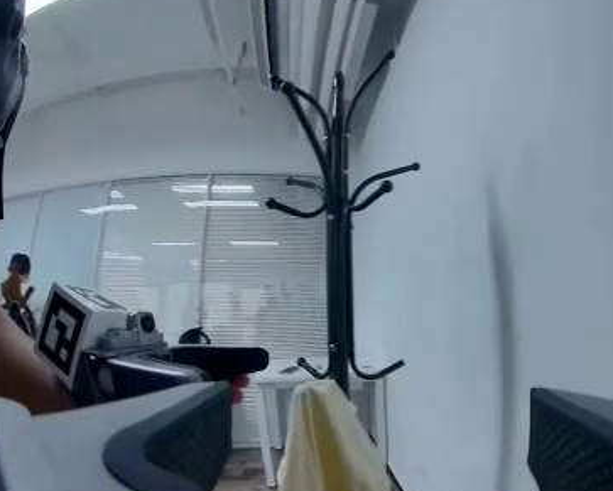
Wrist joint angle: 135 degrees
[request] What is the distance between the camera and point (184,122), in inches?
[reply] 98.3 inches
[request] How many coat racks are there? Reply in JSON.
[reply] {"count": 1}
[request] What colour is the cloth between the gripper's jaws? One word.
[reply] Yellow
[request] Is the camera closer to point (507,112) than to point (559,272)?
[reply] nope
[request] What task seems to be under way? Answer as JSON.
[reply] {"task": "hanging a cloth on a rack"}
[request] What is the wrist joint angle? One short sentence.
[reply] The wrist joint angle is 135 degrees.
[request] What's the range from the camera to the coat stand near (335,228), in inches?
[reply] 19.7 inches
